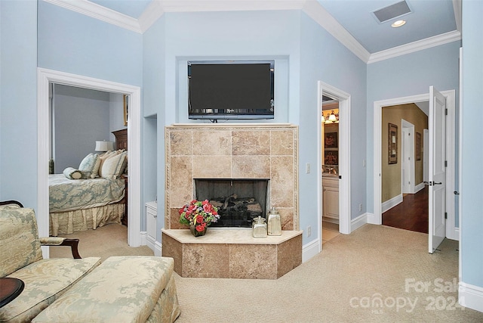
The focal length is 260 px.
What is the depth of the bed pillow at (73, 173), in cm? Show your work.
Opposite edges: (62, 172), (83, 175)
Actual size ~ 35.2 cm
Apparent size = sqrt((83 - 62)**2 + (175 - 172)**2) = 21 px
Depth = focal length * actual size / apparent size = 260 * 35.2 / 21 = 435.8 cm
